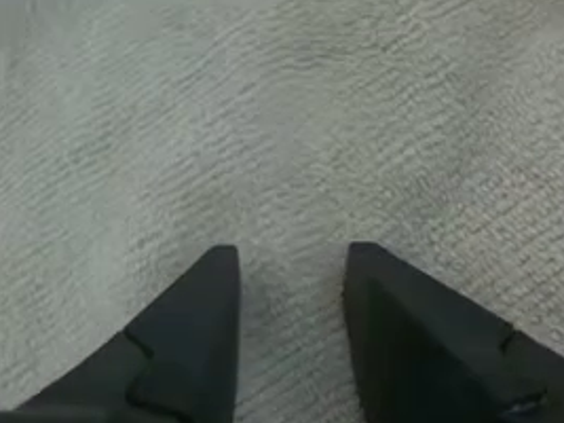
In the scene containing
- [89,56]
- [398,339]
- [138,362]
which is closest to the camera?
[138,362]

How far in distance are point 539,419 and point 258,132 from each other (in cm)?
7.1

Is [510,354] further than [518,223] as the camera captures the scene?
No

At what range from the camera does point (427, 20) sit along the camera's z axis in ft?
0.39

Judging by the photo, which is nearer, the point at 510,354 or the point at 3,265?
the point at 510,354

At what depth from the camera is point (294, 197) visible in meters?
0.12

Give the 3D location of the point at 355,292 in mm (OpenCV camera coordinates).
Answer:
(11, 12, 103)

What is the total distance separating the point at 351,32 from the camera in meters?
0.12

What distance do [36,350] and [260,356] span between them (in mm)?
40

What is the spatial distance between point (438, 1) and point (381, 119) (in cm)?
2.4

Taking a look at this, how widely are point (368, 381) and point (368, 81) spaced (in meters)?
0.05

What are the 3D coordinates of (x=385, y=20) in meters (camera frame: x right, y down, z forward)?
(0.018, -0.034, 0.120)

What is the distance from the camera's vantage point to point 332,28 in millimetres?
121

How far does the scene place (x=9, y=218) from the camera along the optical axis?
4.90 inches

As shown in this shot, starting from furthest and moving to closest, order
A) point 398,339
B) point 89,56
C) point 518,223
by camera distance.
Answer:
1. point 89,56
2. point 518,223
3. point 398,339

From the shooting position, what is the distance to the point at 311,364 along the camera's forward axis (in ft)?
0.36

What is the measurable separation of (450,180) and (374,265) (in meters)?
0.02

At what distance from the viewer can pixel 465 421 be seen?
0.07m

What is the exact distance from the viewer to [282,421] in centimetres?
10.7

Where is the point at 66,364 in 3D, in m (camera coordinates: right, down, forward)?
(-0.037, 0.026, 0.116)

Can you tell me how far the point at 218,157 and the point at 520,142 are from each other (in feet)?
0.16

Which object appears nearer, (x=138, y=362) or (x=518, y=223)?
(x=138, y=362)

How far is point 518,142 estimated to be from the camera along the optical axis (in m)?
0.11
